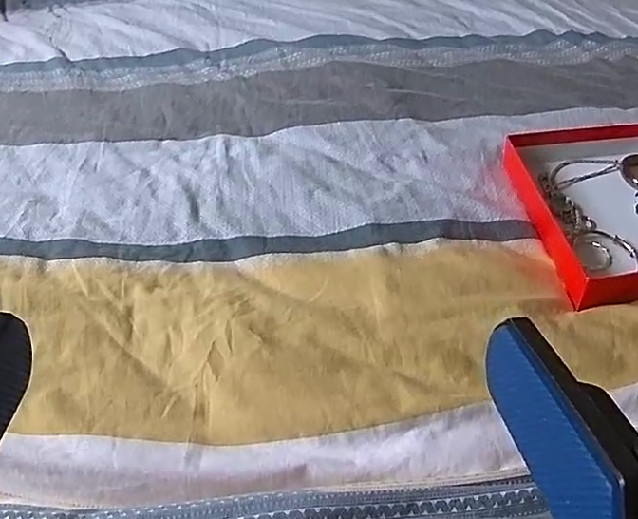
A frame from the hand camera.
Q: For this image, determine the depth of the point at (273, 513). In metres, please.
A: 0.290 metres
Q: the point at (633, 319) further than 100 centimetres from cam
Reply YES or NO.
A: NO
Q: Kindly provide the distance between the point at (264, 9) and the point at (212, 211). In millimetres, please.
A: 565 millimetres
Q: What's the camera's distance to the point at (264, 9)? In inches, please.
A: 37.0 inches
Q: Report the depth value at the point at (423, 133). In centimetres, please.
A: 62.3 centimetres
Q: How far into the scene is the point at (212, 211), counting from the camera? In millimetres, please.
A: 526 millimetres
